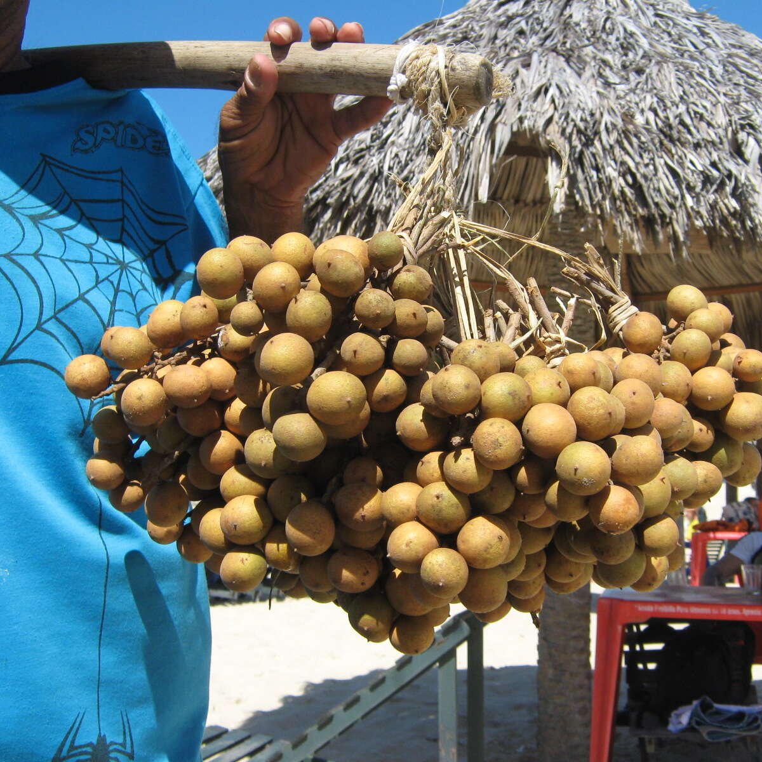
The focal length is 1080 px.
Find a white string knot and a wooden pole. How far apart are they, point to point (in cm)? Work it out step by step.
White string knot: pixel (401, 72), depth ≈ 72.8 cm
Wooden pole: pixel (235, 60), depth ≈ 79.9 cm
Offset across the image ≈ 12.8 cm
Depth offset = 79.9 − 72.8 = 7.1 cm
Straight-line distance = √(offset across the image² + depth offset²) = √(12.8² + 7.1²) = 14.6 cm
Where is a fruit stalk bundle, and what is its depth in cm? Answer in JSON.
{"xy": [416, 435], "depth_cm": 58.5}
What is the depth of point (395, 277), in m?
0.616
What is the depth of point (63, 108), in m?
0.822
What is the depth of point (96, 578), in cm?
74.9
